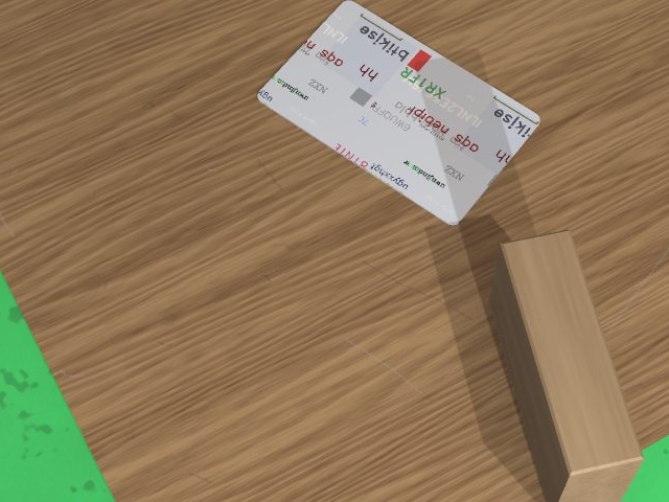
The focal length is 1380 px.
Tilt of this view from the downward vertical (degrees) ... 27
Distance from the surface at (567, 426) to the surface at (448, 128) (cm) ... 13.4
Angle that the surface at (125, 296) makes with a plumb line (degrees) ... 90
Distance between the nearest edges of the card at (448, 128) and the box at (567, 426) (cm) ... 3.0
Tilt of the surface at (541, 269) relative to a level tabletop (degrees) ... 0
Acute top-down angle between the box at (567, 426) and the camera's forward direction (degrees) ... 10
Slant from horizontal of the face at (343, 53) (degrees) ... 0
